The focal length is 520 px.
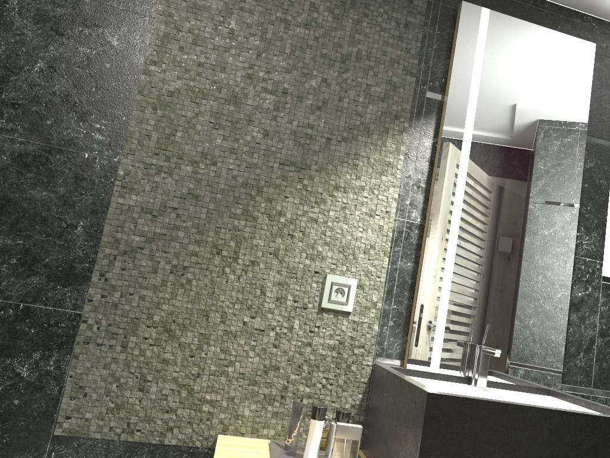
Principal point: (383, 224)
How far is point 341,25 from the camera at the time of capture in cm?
216

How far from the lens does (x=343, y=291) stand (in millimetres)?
2023

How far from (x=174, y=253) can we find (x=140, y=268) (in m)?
0.12

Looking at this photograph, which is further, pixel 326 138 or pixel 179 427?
pixel 326 138

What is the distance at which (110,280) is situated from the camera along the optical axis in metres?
1.82

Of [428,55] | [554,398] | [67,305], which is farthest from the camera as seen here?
[428,55]

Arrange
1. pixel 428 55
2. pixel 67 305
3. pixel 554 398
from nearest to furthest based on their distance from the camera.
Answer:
pixel 67 305
pixel 554 398
pixel 428 55

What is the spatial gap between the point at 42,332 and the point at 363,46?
5.22 ft

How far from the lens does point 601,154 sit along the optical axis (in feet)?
7.92

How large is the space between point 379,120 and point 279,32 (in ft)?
1.75

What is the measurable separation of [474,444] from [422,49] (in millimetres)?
1583

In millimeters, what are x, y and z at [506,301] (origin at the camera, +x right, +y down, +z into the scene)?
(510, 315, 2148)

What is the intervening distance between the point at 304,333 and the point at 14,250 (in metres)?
1.02

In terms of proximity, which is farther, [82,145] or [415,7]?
[415,7]

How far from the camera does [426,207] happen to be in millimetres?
2159

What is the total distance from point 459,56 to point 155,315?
5.21 ft

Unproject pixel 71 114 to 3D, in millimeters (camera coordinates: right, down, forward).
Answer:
(-1114, -394, 1859)

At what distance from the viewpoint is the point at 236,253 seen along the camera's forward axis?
1.94m

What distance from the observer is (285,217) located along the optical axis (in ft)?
6.57

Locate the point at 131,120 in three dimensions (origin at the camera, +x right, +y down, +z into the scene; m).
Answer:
(-0.92, -0.38, 1.90)

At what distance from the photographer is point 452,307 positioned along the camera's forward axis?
2.08 meters

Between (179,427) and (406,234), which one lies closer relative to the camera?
(179,427)

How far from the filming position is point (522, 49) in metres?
2.32
